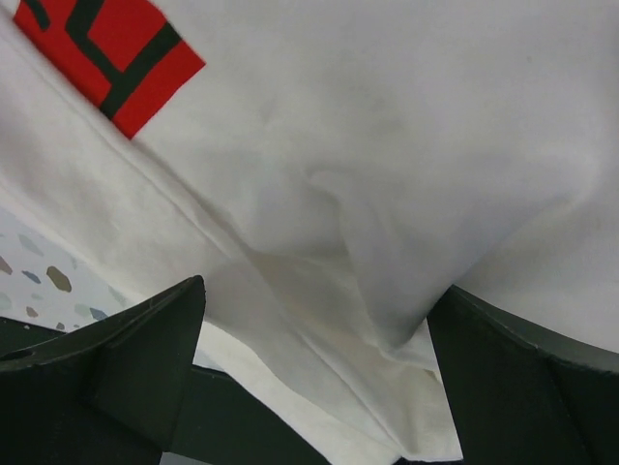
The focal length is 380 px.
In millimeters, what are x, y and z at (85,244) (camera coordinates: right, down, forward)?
(-106, 3, 172)

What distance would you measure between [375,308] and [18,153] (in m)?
0.166

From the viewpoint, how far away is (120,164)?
0.513 ft

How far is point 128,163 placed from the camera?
15.5 cm

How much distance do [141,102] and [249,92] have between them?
0.145 ft

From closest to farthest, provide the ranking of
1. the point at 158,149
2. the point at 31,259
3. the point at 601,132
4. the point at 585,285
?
1. the point at 601,132
2. the point at 585,285
3. the point at 158,149
4. the point at 31,259

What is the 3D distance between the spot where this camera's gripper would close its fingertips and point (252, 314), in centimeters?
3.5

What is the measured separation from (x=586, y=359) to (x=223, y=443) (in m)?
0.266

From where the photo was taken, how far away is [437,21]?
4.23 inches

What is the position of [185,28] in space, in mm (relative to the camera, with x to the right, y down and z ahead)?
(-44, -69, 124)

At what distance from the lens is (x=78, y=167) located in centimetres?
16.1

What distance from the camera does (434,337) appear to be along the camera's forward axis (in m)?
0.137

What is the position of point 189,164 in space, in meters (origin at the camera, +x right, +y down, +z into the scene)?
(-0.051, -0.030, 0.151)

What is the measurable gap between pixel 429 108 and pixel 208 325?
136 mm

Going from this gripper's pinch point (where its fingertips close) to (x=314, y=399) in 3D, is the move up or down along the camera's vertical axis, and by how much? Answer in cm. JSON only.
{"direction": "down", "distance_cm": 5.8}

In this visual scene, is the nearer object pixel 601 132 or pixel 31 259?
pixel 601 132

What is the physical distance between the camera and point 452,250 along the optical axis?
134 millimetres

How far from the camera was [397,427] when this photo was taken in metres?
0.169

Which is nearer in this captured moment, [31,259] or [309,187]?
[309,187]

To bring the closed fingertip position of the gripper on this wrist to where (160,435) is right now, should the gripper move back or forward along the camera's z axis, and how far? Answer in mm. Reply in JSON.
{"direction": "back", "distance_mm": 43}

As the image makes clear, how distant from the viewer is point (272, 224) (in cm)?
15.1

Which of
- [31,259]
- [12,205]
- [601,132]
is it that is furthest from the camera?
[31,259]

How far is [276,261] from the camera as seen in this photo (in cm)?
16.0

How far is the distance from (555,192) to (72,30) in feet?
0.567

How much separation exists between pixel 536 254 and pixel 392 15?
90 millimetres

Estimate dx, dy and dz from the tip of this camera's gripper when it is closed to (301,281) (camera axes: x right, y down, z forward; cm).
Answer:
(-0.5, 0.0, 1.4)

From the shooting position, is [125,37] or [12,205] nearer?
[125,37]
